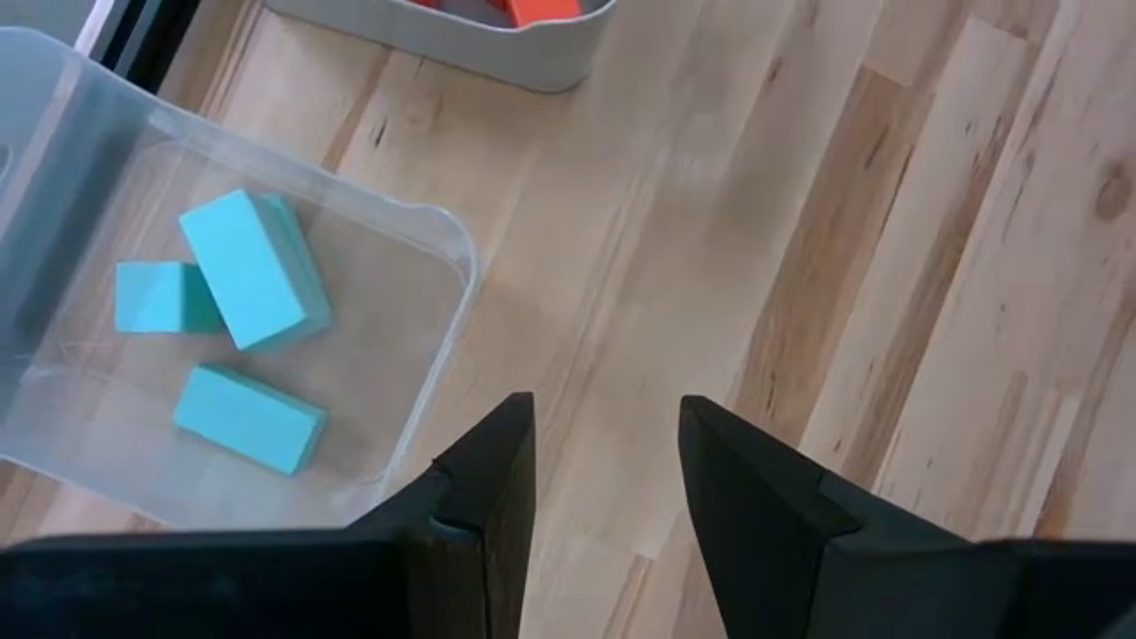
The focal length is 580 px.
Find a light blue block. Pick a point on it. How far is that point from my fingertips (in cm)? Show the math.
Where the fingertips would meet: at (625, 425), depth ≈ 11.0 cm
Light blue block: at (254, 419), depth ≈ 25.7 cm
Forward = object depth − fingertip depth = 25.7 − 11.0 = 14.7 cm
Right of the fingertips ≈ -15.3 cm
Down from the fingertips ≈ 2.4 cm
Total distance = √(forward² + right² + down²) = √(14.7² + (-15.3)² + 2.4²) = 21.4 cm
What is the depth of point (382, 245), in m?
0.280
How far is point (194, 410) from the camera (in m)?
0.255
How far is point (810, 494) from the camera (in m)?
0.068
